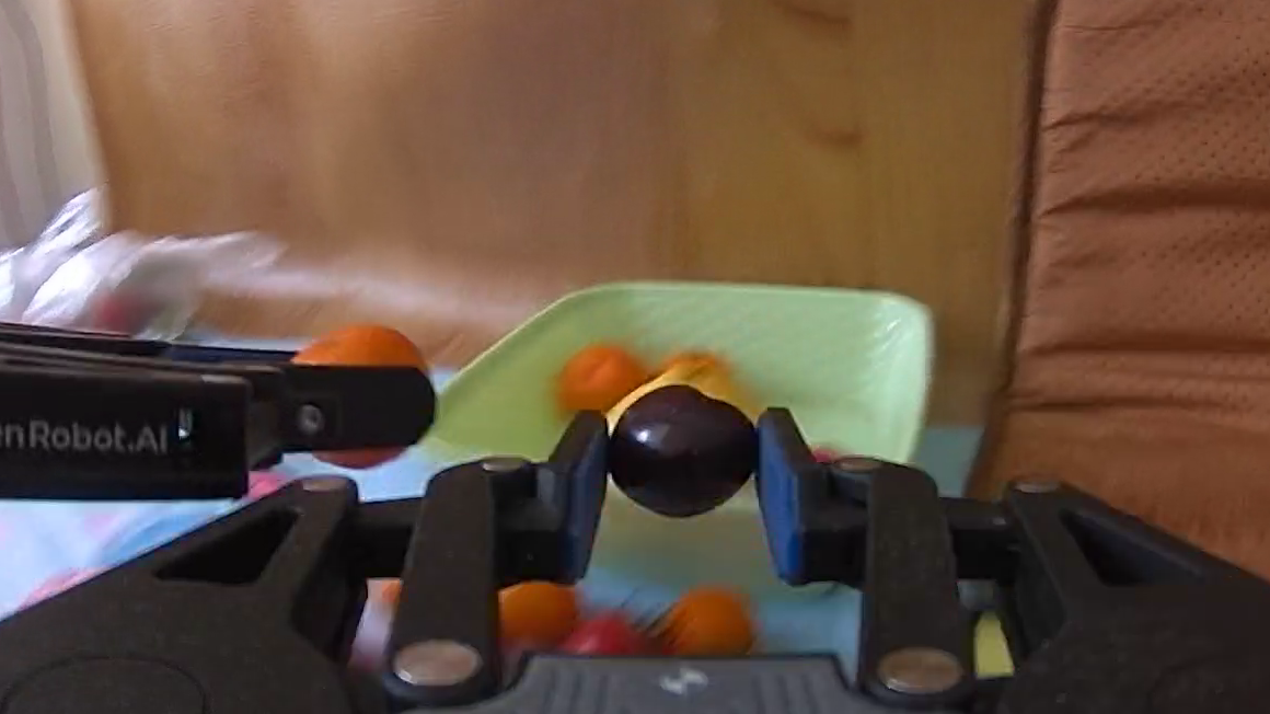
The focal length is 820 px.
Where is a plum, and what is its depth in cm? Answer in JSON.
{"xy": [682, 451], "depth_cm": 13.3}
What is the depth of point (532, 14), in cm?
38.0
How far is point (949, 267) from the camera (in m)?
0.358
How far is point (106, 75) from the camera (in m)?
0.569
